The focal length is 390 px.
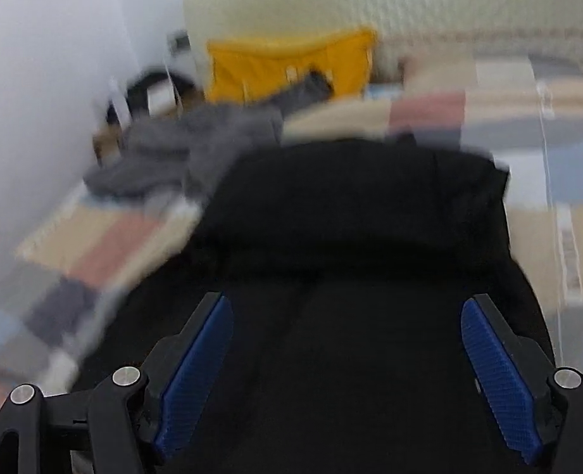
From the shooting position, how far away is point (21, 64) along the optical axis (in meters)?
1.189

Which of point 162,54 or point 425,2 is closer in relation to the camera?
point 425,2

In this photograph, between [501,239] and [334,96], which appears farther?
[334,96]

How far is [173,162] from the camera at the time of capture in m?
0.933

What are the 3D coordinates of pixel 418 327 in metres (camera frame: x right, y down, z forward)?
(0.130, 0.098, 0.386)

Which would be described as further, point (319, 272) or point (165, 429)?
point (319, 272)

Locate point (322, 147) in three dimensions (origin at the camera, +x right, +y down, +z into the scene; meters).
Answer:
(0.041, -0.121, 0.521)

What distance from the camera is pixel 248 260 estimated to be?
0.509m

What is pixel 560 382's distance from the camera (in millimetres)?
65

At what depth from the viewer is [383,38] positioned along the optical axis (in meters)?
1.162

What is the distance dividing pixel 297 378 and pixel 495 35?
119.9 cm

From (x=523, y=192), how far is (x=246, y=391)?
1.764 ft

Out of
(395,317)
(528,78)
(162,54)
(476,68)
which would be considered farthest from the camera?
(162,54)

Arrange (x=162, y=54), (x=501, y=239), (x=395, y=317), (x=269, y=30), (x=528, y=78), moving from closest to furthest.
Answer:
1. (x=395, y=317)
2. (x=501, y=239)
3. (x=528, y=78)
4. (x=269, y=30)
5. (x=162, y=54)

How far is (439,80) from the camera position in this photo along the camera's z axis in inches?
37.47

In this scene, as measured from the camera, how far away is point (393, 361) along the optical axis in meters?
0.351

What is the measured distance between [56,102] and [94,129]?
0.813 ft

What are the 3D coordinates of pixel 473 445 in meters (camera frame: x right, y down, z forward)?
(0.143, 0.179, 0.265)

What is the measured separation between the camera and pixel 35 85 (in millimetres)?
1273

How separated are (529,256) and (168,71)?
1744 mm

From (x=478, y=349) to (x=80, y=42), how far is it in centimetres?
190.4

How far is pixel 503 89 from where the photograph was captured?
32.61 inches

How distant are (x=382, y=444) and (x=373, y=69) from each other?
48.33 inches
